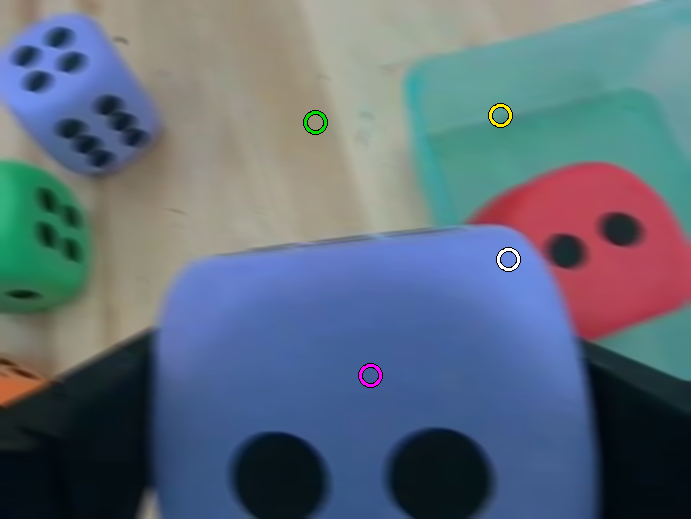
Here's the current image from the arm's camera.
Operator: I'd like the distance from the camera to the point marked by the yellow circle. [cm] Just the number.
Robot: 33.7
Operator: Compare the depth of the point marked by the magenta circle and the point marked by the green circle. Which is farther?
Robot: point marked by the green circle
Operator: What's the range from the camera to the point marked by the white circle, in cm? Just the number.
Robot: 8.3
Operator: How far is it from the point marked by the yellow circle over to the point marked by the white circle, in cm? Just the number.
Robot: 28.5
